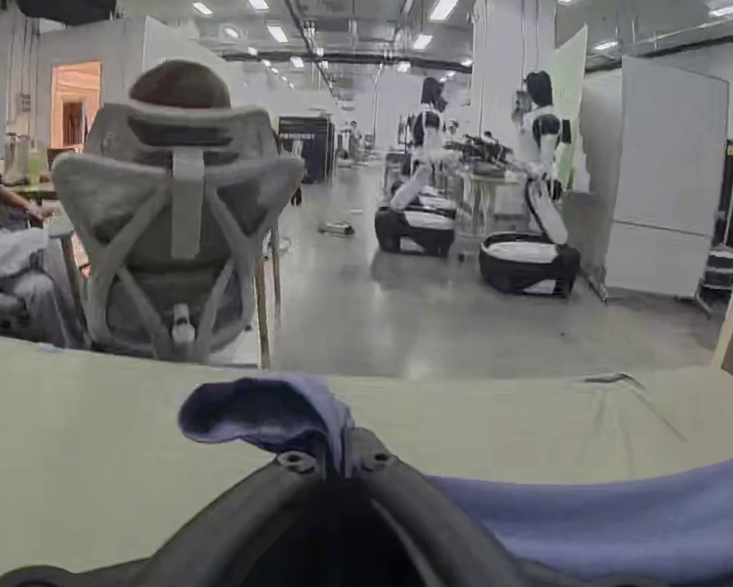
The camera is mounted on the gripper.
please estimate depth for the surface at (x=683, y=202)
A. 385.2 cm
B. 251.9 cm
B
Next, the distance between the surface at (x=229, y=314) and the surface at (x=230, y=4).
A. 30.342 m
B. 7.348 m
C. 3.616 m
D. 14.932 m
B
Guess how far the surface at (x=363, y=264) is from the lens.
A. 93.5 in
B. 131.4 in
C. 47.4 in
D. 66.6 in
B
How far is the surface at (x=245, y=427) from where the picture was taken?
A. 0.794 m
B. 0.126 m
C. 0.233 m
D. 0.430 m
B
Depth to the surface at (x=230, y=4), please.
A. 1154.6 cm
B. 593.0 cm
B
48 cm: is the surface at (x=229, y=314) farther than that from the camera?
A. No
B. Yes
B
